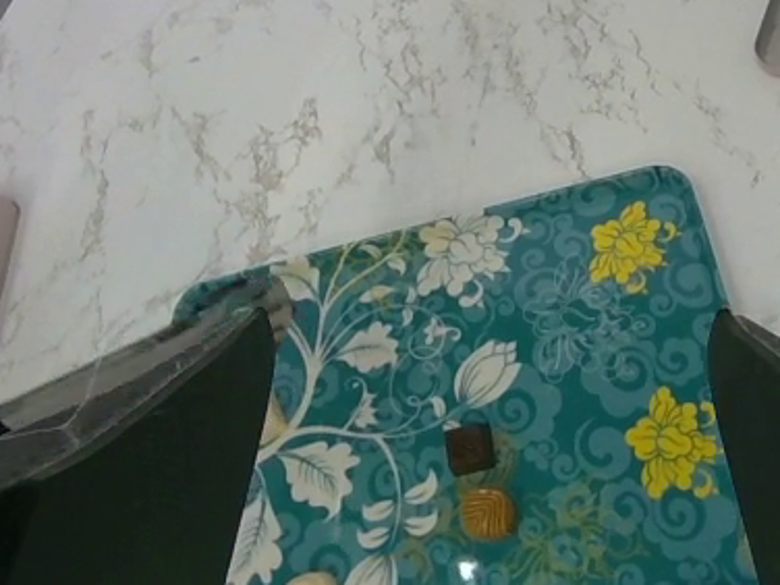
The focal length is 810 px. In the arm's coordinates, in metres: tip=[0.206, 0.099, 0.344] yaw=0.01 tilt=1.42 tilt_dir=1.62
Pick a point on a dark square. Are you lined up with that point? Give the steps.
Dark square: pixel (469, 447)
Where the gripper would land if lowered straight down: (673, 579)
Gap right in the image ~ -0.107 m
Gap up in the image ~ 0.075 m
Image right, in the arm's axes = (cos(yaw), sin(yaw)) = (cos(0.01), sin(0.01)) = (1.000, 0.010)
Image up, in the arm's axes = (-sin(yaw), cos(yaw)) = (-0.010, 1.000)
Move = gap right * image right + gap up * image up = -0.107 * (1.000, 0.010) + 0.075 * (-0.010, 1.000) = (-0.108, 0.074) m
Target = tip + move = (0.206, 0.099) + (-0.108, 0.074) = (0.098, 0.173) m
Distance to move = sqrt((-0.108)**2 + 0.074**2) = 0.131 m
Lined up (within 0.02 m)? 0.131 >= 0.02, so no
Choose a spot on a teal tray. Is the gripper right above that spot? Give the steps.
Teal tray: pixel (548, 318)
Where the gripper would land if lowered straight down: (673, 579)
Gap right in the image ~ -0.059 m
Gap up in the image ~ 0.157 m
Image right, in the arm's axes = (cos(yaw), sin(yaw)) = (cos(0.01), sin(0.01)) = (1.000, 0.010)
Image up, in the arm's axes = (-sin(yaw), cos(yaw)) = (-0.010, 1.000)
Move = gap right * image right + gap up * image up = -0.059 * (1.000, 0.010) + 0.157 * (-0.010, 1.000) = (-0.061, 0.156) m
Target = tip + move = (0.206, 0.099) + (-0.061, 0.156) = (0.145, 0.255) m
Distance to move = sqrt((-0.061)**2 + 0.156**2) = 0.168 m
Lined up (within 0.02 m)? 0.168 >= 0.02, so no
